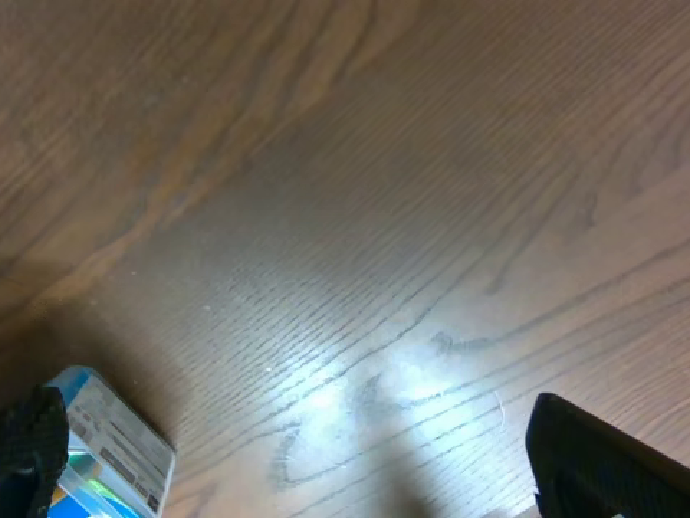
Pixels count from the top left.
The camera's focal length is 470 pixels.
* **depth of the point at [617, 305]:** 352 millimetres
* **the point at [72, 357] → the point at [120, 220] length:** 113 millimetres
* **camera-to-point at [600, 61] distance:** 300 millimetres
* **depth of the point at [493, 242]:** 329 millimetres
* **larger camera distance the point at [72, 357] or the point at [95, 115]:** the point at [72, 357]
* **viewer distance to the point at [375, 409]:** 360 millimetres
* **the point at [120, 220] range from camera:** 298 millimetres
